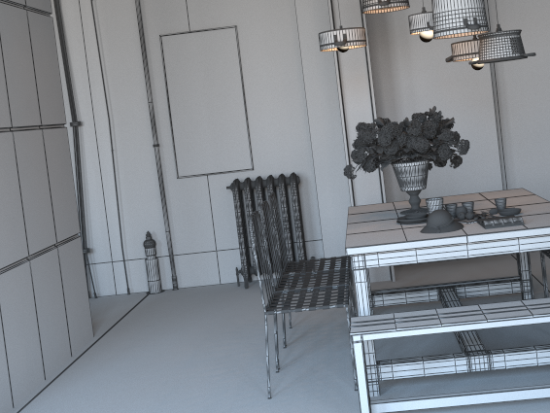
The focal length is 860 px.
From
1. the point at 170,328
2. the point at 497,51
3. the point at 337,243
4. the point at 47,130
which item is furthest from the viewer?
the point at 337,243

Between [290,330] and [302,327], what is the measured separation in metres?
0.10

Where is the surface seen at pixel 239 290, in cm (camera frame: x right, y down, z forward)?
(-31, 74, 772)

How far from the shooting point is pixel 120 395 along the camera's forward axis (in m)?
5.09

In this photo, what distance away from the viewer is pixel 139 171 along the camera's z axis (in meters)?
8.07

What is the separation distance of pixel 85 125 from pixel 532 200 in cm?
440

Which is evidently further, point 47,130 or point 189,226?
point 189,226

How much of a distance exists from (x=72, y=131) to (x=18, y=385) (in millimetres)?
3377

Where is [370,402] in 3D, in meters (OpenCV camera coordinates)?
(0.46, 0.93, 4.15)

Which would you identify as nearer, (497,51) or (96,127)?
(497,51)

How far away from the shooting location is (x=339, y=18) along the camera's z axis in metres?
7.11

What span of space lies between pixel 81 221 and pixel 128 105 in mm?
1163

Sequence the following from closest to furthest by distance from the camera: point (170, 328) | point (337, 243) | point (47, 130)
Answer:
point (47, 130) → point (170, 328) → point (337, 243)

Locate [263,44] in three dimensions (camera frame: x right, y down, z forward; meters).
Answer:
(-0.10, -1.48, 7.82)

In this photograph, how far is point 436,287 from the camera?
6.12 meters

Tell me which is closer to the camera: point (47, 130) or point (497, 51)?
point (497, 51)

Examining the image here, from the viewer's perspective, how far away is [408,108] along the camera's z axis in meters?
7.59

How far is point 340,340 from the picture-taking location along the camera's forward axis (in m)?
5.66

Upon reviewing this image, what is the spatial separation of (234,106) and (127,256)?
173 centimetres

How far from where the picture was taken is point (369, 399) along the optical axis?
4.18m

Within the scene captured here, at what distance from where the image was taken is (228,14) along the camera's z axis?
782cm

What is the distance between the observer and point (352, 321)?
419 centimetres

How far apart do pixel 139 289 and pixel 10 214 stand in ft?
9.84
